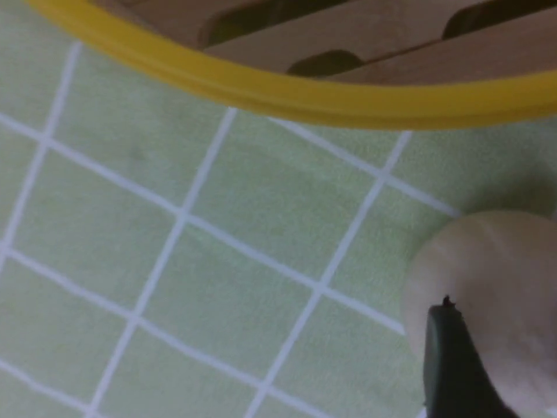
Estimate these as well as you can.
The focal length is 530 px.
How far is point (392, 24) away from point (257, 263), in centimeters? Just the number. 8.2
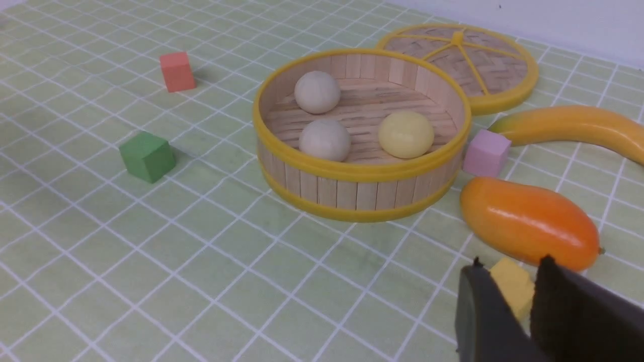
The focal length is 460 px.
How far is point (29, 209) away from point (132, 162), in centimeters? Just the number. 10.6
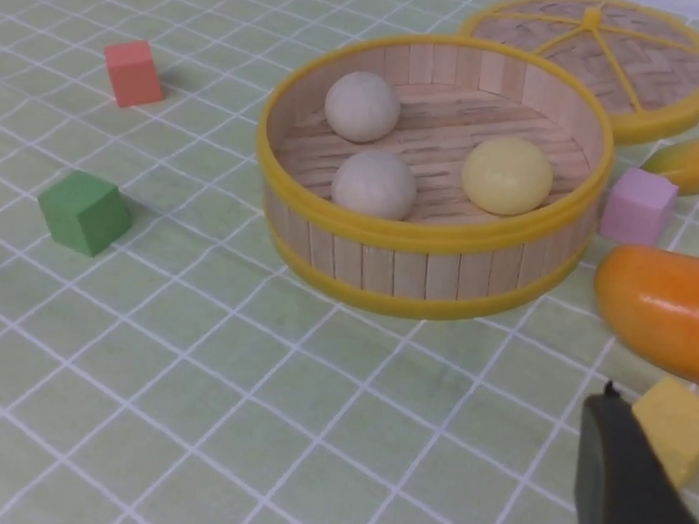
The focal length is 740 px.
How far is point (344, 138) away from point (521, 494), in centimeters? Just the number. 26.8
